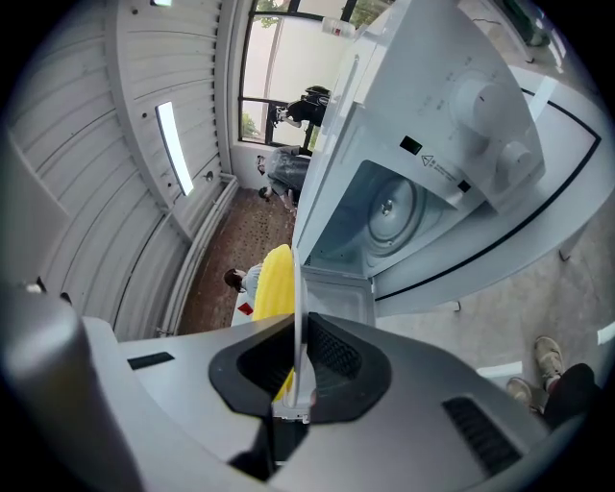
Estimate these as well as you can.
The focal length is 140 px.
Query: I wonder if the corn seen at (x=276, y=280) is further away from the camera than the turntable seen at (x=389, y=212). (yes/no)
Result: No.
Query: As seen in the photo, which lies farther from the camera: the spot at (x=179, y=306) or the spot at (x=355, y=207)?
Result: The spot at (x=179, y=306).
Query: Give me the depth of the spot at (x=237, y=198).
Result: 3268 millimetres.
Query: What's the depth to the spot at (x=384, y=130)?
Result: 93 millimetres.
Query: Between the corn seen at (x=276, y=280) and the turntable seen at (x=389, y=212), how far is it?
Result: 314 millimetres.
Query: The spot at (x=193, y=133) and the spot at (x=381, y=242): which is further from the camera?
Result: The spot at (x=193, y=133).
Query: Please verify whether the lens is less than 3600 millimetres from the spot at (x=221, y=319). (yes/no)
Result: Yes.
